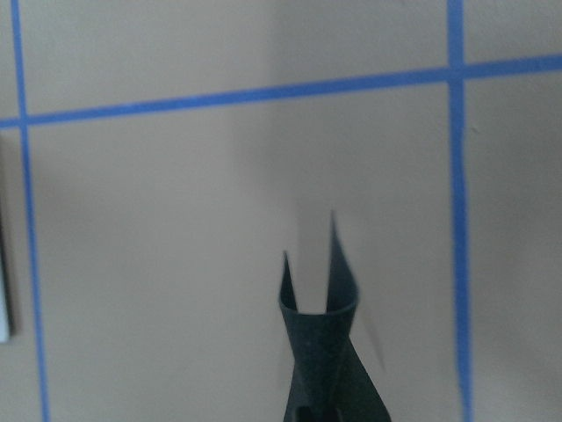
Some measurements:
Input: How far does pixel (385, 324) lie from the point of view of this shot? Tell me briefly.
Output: 28.8 centimetres from the camera.
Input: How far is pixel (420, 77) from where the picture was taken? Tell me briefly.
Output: About 27.0 centimetres.
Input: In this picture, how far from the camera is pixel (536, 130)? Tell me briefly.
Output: Maybe 25.1 centimetres.
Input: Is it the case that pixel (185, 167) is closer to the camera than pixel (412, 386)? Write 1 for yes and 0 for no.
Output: 0
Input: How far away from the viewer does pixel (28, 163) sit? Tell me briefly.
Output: I'd estimate 38.3 centimetres.
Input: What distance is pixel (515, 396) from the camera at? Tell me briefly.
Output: Roughly 26.8 centimetres.
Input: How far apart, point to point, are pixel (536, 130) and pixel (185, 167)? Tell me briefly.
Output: I get 25.0 centimetres.
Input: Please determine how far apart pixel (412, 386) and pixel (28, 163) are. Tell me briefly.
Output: I'd say 38.5 centimetres.
